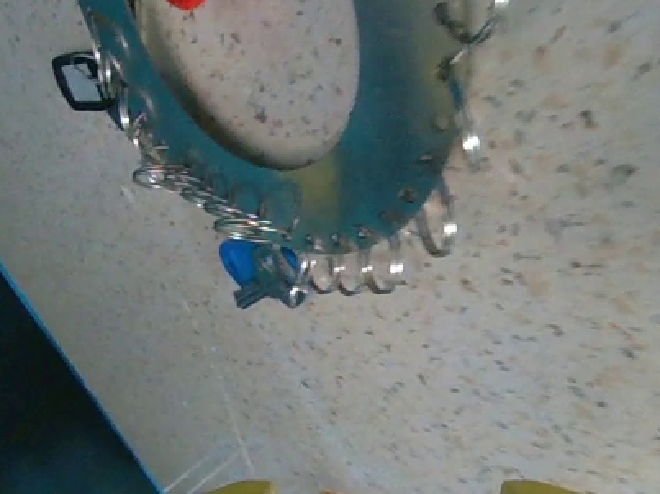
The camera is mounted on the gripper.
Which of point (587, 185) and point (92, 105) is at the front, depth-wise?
point (587, 185)
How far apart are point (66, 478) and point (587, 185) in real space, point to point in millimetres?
622
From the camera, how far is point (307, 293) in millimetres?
218
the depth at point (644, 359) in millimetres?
131
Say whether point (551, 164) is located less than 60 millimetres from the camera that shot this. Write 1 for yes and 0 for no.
0
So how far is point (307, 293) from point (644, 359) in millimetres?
115
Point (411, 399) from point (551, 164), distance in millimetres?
104
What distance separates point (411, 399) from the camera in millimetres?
204
